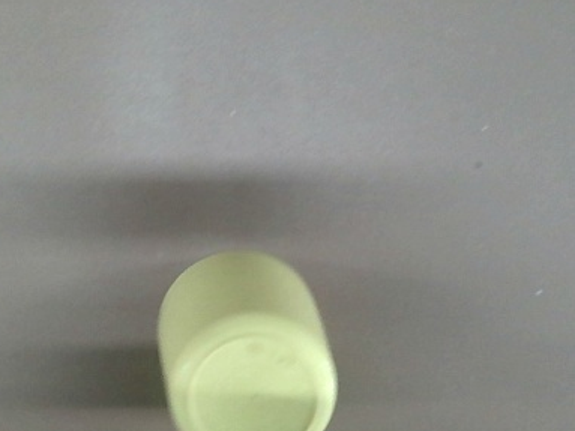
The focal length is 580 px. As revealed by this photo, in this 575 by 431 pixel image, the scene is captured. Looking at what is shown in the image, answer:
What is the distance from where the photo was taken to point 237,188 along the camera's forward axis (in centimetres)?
26.6

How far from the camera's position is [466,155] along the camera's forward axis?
27.9cm

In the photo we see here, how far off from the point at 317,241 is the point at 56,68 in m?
0.140

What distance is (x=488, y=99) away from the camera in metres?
0.278

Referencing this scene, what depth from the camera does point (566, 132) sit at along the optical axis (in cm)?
28.5

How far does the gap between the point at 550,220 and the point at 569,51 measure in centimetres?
7.6

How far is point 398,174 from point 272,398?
0.129m

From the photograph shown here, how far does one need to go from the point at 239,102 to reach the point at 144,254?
0.081 meters

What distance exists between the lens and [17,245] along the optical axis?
253 millimetres

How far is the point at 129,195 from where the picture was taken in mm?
259

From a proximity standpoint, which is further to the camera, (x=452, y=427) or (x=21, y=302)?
(x=452, y=427)

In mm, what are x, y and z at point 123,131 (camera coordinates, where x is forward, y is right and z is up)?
(256, -73, 37)

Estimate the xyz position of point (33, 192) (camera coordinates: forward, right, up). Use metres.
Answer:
(0.252, -0.114, 0.010)

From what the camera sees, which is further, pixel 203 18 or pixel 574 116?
pixel 574 116

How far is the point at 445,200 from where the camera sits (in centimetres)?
28.0

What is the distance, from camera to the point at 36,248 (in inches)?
10.01

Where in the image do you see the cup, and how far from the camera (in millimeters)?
(243, 368), 187 millimeters
